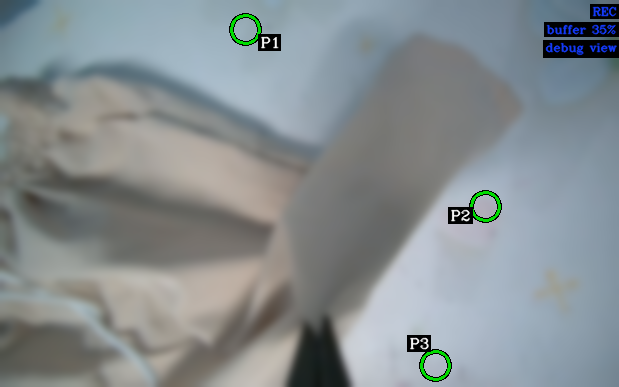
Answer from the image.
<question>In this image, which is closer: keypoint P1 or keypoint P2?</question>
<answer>keypoint P2</answer>
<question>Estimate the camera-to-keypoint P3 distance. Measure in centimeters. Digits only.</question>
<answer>16.1</answer>
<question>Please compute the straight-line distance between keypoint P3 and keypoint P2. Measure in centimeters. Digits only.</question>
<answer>11.5</answer>
